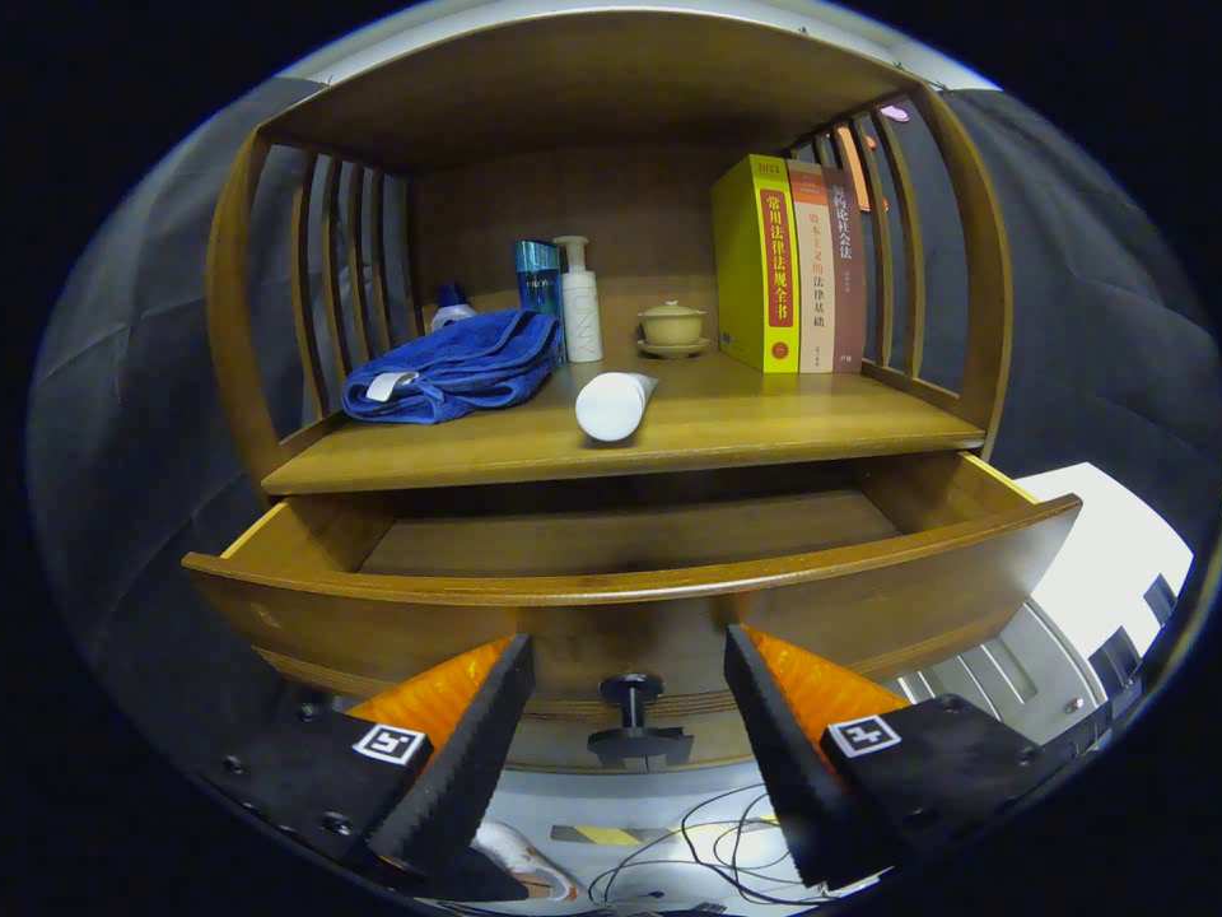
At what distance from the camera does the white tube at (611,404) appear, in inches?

The depth is 9 inches.

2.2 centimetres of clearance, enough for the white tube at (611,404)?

No

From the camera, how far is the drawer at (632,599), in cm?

It's 13 centimetres away.

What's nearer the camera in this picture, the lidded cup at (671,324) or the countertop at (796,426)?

Going with the countertop.

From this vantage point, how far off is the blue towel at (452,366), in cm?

It's roughly 30 centimetres from the lens.

